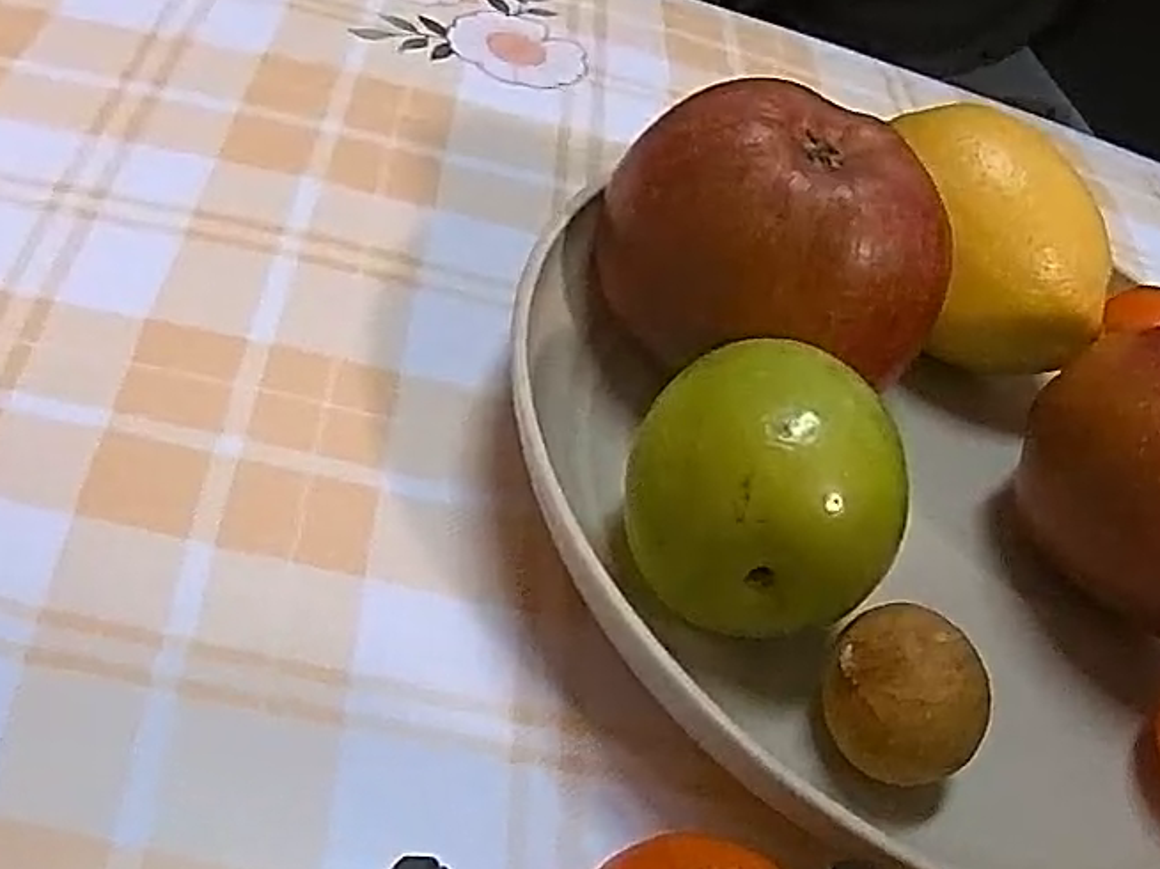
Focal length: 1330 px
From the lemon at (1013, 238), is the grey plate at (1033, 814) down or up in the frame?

Down.

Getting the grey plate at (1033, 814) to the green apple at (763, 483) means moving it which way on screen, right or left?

Left.

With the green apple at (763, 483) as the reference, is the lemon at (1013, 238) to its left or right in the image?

Right.

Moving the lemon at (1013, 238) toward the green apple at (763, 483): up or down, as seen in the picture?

Down.

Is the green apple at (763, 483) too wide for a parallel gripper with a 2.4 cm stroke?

Yes.

